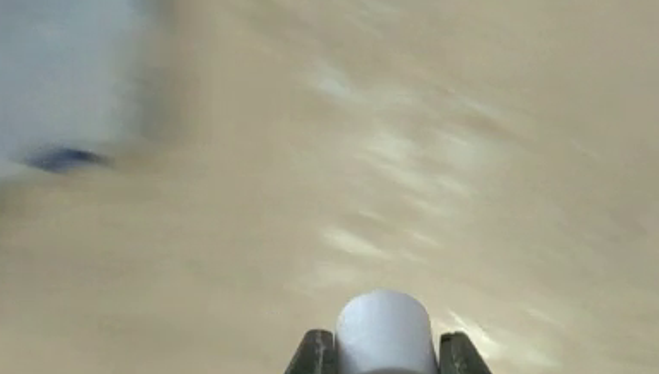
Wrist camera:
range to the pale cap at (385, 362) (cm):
12
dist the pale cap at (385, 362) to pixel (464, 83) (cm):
20
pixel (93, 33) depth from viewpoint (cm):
38
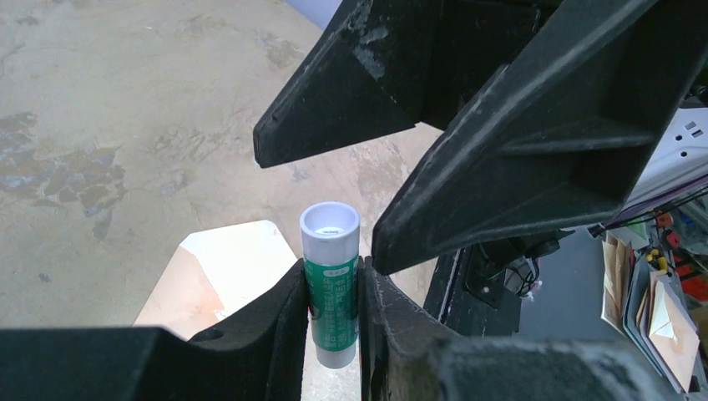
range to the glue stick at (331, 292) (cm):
12
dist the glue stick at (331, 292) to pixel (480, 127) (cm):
8
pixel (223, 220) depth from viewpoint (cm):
43
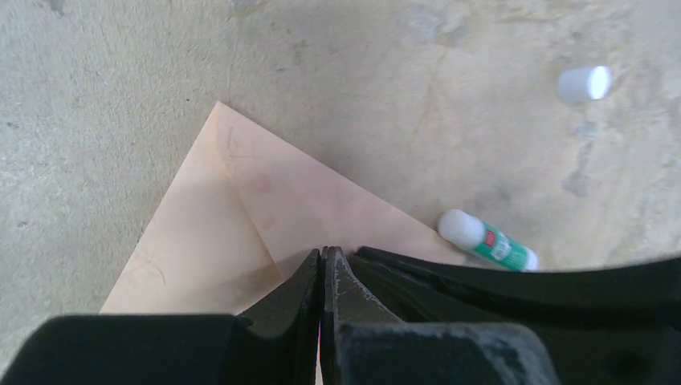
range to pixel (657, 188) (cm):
31
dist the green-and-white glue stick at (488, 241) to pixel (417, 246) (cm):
4
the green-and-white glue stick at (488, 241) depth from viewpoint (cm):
19
